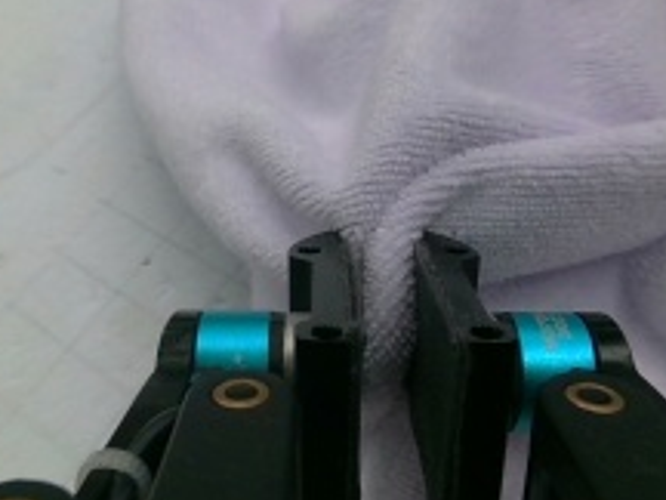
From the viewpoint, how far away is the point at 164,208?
196 mm

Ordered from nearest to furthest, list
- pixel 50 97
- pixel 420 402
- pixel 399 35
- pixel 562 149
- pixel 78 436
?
1. pixel 420 402
2. pixel 562 149
3. pixel 399 35
4. pixel 78 436
5. pixel 50 97

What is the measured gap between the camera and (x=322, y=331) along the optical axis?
81mm

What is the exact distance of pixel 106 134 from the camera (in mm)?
213

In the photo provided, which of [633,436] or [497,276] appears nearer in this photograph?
[633,436]

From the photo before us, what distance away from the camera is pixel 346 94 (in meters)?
0.16

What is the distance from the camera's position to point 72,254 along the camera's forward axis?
0.19 meters

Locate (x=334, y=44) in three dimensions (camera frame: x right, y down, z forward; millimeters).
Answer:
(0, -52, 169)

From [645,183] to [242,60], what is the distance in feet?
0.36

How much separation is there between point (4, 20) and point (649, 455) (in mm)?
261

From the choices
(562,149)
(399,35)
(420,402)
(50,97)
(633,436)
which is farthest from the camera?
(50,97)

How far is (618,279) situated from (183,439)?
9.8 cm

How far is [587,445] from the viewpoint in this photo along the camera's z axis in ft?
0.21

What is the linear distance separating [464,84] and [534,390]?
0.07 metres

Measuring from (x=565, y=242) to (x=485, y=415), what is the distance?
5.3 cm

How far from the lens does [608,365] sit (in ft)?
0.27

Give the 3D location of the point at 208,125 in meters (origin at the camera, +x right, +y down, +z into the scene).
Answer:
(-0.028, -0.028, 0.151)

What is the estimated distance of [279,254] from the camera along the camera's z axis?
12.7 cm

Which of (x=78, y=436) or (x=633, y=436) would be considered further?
(x=78, y=436)

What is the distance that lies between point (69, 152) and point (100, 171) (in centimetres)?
1.4

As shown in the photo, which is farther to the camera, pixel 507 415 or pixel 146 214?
pixel 146 214

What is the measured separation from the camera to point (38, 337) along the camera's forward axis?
17.6 cm

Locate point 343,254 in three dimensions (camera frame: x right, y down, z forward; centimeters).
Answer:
(0.2, 0.1, 10.1)
